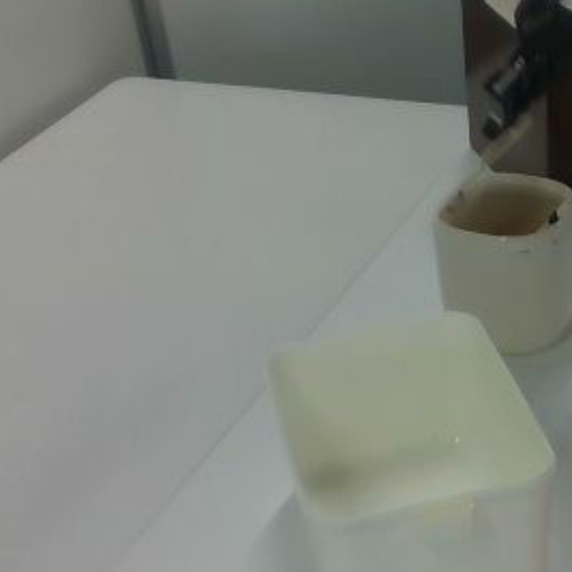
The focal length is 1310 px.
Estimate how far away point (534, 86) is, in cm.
116.3
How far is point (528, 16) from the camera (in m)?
1.108
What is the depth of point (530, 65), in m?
1.129
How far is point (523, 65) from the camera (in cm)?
113.3
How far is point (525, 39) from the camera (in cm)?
111.8
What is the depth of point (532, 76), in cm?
115.1
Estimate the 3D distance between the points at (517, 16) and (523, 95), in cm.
7.8
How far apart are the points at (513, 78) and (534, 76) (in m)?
0.030
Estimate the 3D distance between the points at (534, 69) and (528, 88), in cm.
3.0
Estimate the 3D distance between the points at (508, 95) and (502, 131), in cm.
9.5
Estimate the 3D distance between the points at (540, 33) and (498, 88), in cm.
6.1
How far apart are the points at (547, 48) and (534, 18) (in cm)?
2.7
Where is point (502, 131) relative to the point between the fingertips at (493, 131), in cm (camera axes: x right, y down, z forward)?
0.8, 0.3, -1.5
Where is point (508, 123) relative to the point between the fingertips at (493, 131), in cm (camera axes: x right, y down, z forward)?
1.3, -0.3, -2.5
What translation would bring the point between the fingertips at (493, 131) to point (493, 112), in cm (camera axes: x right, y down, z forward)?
-0.1, -1.2, -3.0
